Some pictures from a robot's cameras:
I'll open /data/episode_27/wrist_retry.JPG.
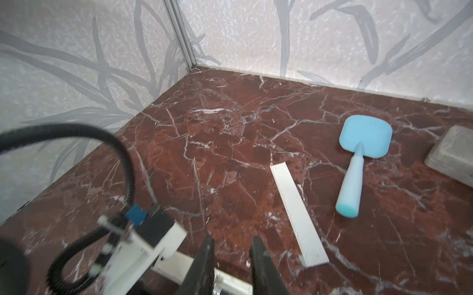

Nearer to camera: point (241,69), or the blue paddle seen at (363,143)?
the blue paddle seen at (363,143)
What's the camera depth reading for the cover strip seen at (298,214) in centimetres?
25.1 centimeters
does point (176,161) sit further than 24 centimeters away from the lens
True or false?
true
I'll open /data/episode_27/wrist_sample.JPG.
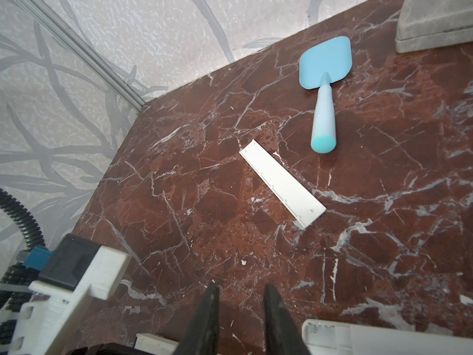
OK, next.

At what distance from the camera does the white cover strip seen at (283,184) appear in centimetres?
24.2 centimeters
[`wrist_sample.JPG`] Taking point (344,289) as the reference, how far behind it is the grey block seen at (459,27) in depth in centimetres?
4.1 centimeters
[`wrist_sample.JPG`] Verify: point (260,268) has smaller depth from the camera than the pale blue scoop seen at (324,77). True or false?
true
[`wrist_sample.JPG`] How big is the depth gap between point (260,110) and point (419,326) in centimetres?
20.4 centimeters
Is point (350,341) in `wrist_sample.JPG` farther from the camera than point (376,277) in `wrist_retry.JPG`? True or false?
false
